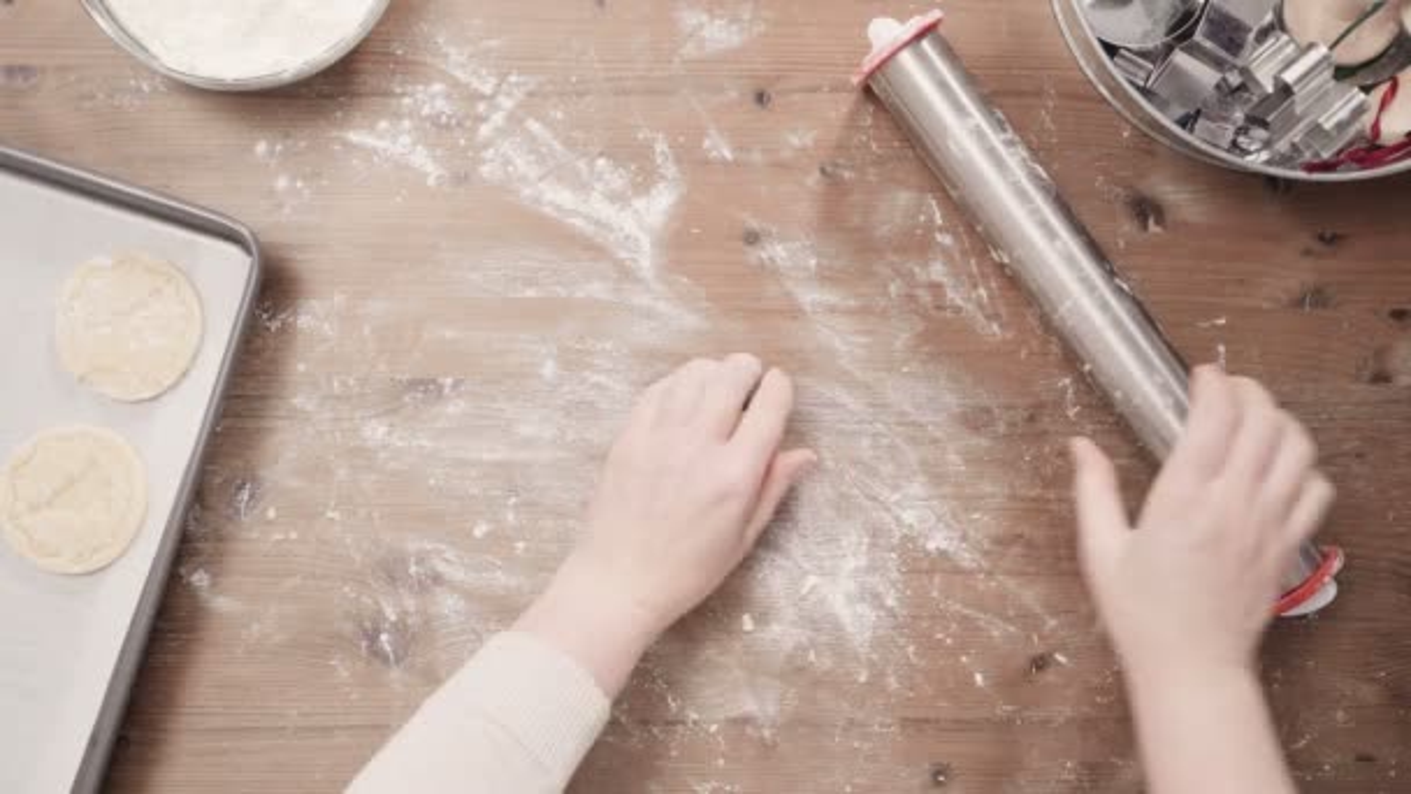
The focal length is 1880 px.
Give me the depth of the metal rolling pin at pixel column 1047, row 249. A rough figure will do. roughly 1.03m
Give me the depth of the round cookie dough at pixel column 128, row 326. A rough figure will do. roughly 1.05m
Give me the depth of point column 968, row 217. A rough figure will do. roughly 1.06m
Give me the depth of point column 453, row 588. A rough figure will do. roughly 1.05m
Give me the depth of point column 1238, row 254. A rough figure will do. roughly 1.07m
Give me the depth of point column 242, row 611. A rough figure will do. roughly 1.05m
